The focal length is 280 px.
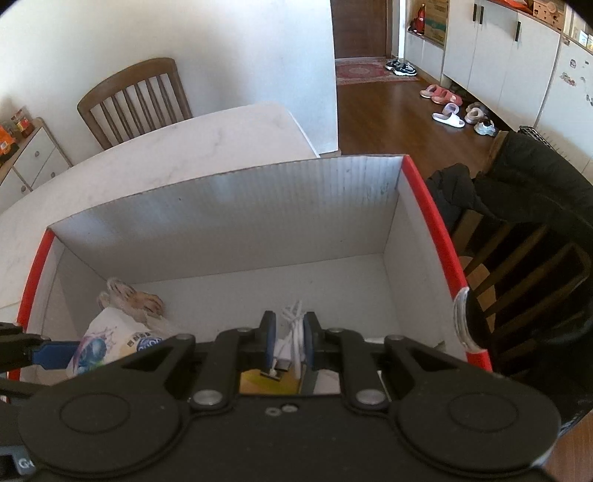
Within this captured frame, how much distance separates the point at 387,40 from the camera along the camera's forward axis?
209.5cm

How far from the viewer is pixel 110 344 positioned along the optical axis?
132mm

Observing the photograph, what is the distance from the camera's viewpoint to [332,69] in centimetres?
96.6

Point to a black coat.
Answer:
(530, 208)

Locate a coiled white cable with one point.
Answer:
[291, 334]

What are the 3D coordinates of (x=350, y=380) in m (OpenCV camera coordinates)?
(0.015, 0.033, 0.064)

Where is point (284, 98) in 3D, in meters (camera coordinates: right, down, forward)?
(-0.031, -0.661, 1.054)

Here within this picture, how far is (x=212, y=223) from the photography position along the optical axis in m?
0.19

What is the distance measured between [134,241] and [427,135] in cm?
182.3

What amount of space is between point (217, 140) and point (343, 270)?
10.73 inches

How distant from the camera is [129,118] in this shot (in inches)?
36.23

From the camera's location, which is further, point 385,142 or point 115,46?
point 385,142

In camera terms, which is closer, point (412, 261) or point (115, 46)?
point (412, 261)

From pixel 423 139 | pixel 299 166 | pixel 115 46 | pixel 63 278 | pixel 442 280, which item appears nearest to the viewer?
pixel 442 280

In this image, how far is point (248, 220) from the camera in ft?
0.62

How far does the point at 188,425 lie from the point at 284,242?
0.17 m

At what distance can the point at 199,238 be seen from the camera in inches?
7.92

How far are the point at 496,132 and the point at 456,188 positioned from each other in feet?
5.43

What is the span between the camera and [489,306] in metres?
0.49
